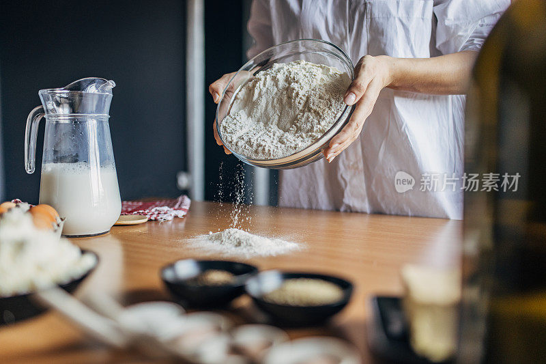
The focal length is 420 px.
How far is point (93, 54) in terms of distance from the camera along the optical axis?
2117 millimetres

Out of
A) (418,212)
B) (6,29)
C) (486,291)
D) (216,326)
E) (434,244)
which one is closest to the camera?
(486,291)

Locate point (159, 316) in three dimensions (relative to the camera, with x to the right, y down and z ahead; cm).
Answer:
(-9, 10, 31)

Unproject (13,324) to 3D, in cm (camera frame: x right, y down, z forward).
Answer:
(-22, 12, 35)

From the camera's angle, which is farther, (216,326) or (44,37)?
(44,37)

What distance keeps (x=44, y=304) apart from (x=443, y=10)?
43.5 inches

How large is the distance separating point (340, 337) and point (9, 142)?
2283 millimetres

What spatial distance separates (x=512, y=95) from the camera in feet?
0.85

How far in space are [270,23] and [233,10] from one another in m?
0.88

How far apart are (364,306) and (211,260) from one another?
0.16 m

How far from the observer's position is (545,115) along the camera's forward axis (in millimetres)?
261

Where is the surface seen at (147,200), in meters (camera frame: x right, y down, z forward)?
(-0.38, 0.06, 1.25)

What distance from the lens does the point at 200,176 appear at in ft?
7.68

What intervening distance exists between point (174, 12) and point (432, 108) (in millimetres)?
1632

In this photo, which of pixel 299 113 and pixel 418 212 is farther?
pixel 418 212

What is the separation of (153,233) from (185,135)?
161 cm

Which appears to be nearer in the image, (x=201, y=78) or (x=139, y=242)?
(x=139, y=242)

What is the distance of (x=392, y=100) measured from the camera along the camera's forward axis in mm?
1121

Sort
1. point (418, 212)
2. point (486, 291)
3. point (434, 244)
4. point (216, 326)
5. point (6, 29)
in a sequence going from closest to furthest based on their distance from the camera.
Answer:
point (486, 291)
point (216, 326)
point (434, 244)
point (418, 212)
point (6, 29)

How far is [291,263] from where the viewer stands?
0.56 m

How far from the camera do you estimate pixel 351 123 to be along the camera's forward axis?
2.27 feet

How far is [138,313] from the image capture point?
1.06 feet

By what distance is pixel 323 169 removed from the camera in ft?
4.04
